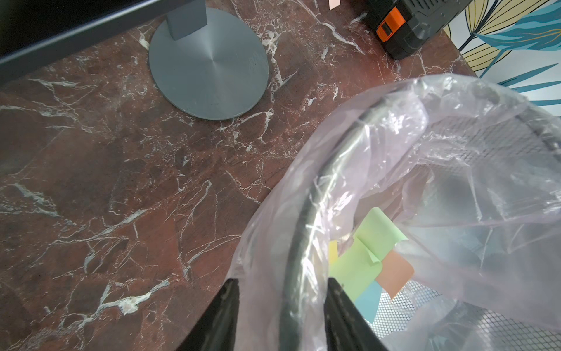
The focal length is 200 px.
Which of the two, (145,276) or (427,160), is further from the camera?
(145,276)

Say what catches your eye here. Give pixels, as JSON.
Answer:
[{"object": "plastic-lined mesh wastebasket", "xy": [306, 234]}]

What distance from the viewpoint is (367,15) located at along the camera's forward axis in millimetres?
452

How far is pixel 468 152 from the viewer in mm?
153

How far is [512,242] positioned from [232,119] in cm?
36.2

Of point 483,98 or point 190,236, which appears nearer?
point 483,98

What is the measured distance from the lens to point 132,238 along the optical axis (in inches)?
11.33

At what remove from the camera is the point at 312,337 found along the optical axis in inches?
2.60

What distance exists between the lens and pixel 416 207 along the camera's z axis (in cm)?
21.1

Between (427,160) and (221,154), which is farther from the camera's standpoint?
(221,154)

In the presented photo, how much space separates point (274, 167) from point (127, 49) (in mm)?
303

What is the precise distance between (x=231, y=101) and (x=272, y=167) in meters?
0.129

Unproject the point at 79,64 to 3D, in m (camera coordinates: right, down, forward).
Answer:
(-0.310, -0.160, 0.303)

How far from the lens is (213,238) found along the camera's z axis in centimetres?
31.4

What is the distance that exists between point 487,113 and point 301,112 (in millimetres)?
292

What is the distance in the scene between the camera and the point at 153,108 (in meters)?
0.320

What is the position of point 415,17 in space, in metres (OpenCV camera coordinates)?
(0.272, -0.295, 0.393)

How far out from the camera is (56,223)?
0.880 feet
